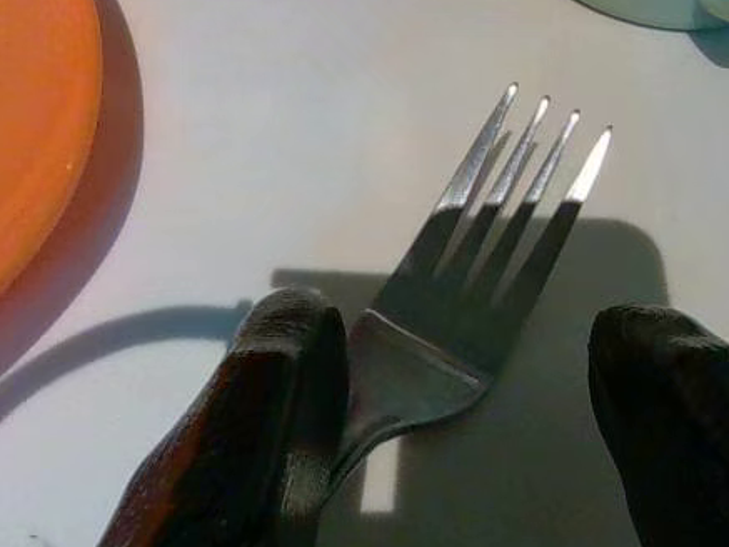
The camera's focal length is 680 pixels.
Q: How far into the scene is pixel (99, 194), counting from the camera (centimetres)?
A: Approx. 13.9 cm
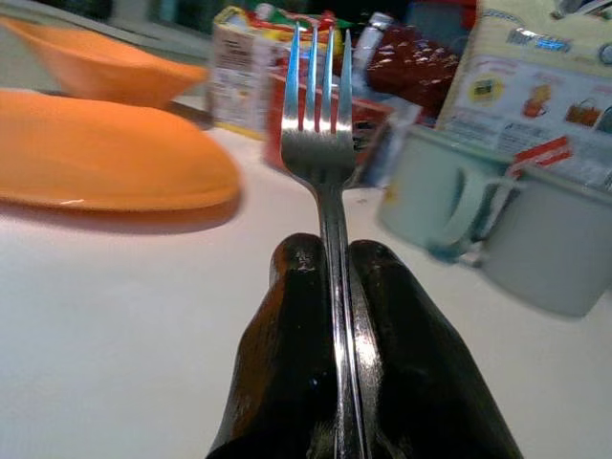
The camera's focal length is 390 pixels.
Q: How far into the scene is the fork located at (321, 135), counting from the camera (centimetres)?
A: Approx. 12.6 cm
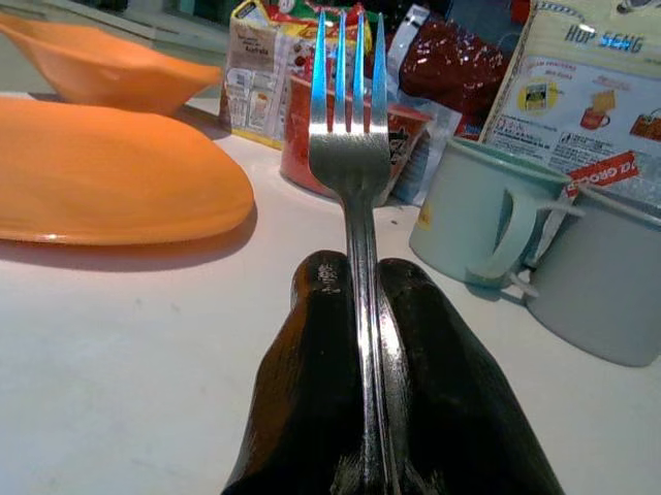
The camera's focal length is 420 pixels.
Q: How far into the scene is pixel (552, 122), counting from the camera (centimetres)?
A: Approx. 30.3 cm
